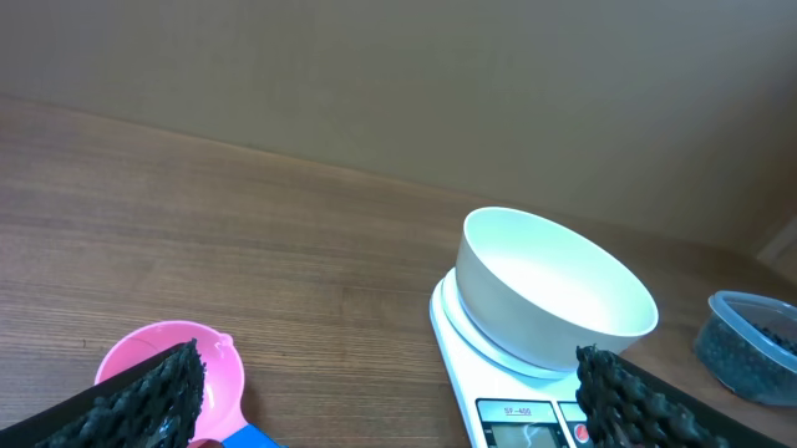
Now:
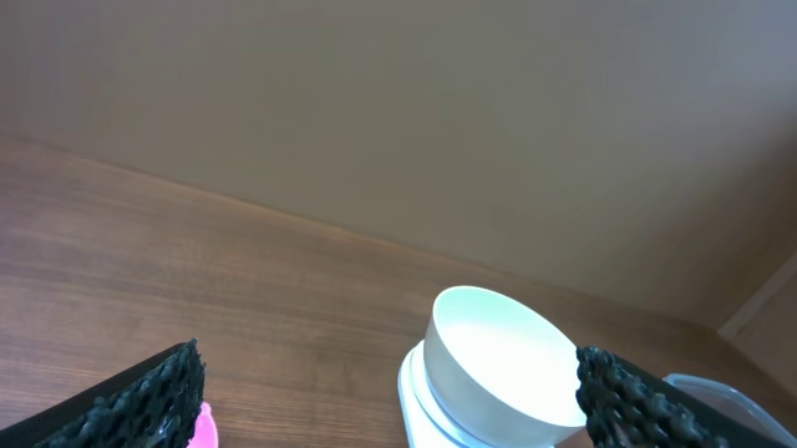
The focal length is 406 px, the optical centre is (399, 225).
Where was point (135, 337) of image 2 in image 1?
[147, 280]
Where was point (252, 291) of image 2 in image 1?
[267, 232]
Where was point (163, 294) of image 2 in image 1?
[174, 237]
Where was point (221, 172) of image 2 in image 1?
[222, 117]
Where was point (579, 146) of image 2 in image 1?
[606, 59]
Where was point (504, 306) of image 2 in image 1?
[538, 227]
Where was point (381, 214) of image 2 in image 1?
[396, 152]
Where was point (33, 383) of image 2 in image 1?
[44, 326]
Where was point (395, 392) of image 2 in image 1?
[427, 323]
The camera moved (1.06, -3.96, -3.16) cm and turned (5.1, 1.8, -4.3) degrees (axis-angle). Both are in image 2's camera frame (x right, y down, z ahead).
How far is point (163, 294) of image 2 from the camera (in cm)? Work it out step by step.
Match in image 1: (174, 237)
Lens distortion: small
With the camera's turn undone = (174, 237) rotated by (-5.1, -1.8, 4.3) degrees = (154, 256)
Parallax in y = 256 - 294 = -38 px
Pixels from centre = 256 - 225 = 31 px
Depth = (focal length * move down - pixels from centre * move ahead) / parallax = (406 * (-3.96) - 31 * (-3.16)) / (-38) = (-1607.76 - (-97.96)) / (-38) = -1509.8 / (-38) = 39.7 cm
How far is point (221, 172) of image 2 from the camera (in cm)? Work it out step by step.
Match in image 1: (222, 117)
Lens distortion: small
With the camera's turn undone = (222, 117) rotated by (-5.1, -1.8, 4.3) degrees = (218, 140)
Parallax in y = 140 - 172 = -32 px
Pixels from centre = 140 - 225 = -85 px
Depth = (focal length * move down - pixels from centre * move ahead) / parallax = (406 * (-3.96) - (-85) * (-3.16)) / (-32) = (-1607.76 - 268.6) / (-32) = -1876.36 / (-32) = 58.6 cm
